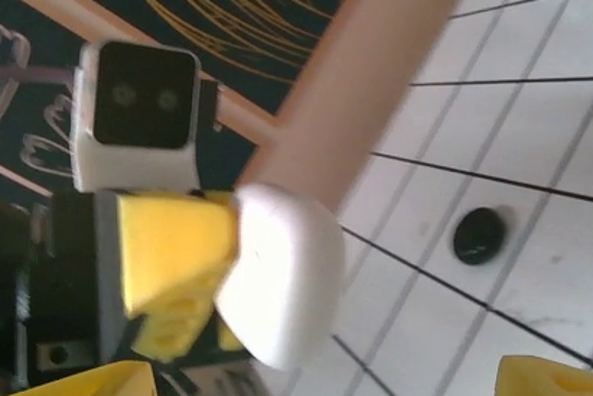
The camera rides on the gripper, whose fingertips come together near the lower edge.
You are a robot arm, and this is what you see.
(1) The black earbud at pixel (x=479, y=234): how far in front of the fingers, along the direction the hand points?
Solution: 0.313 meters
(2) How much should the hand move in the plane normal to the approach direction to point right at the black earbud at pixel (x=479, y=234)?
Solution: right 0.128 meters and down 0.167 meters
